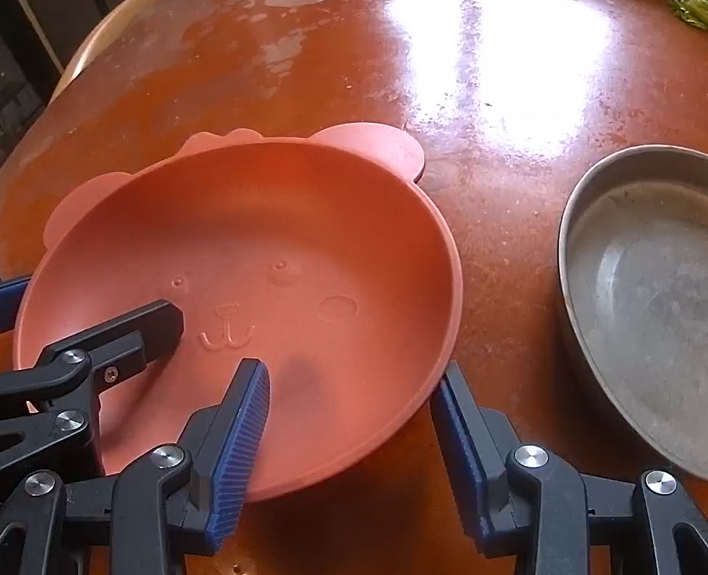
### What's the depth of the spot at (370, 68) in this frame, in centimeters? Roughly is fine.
23 centimeters

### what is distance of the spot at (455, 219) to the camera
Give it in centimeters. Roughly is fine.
17 centimeters

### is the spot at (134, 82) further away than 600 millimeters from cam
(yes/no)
no

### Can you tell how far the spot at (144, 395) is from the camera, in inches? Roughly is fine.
6 inches

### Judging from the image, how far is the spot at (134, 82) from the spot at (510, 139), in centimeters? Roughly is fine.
25 centimeters

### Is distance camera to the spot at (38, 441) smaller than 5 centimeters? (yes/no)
no

